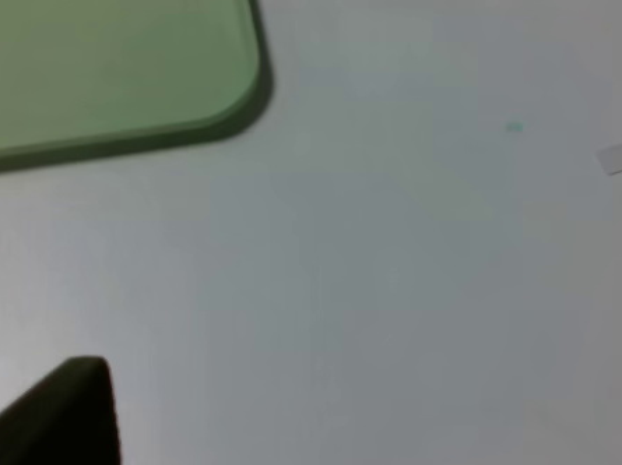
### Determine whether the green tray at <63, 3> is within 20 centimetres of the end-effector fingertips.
No

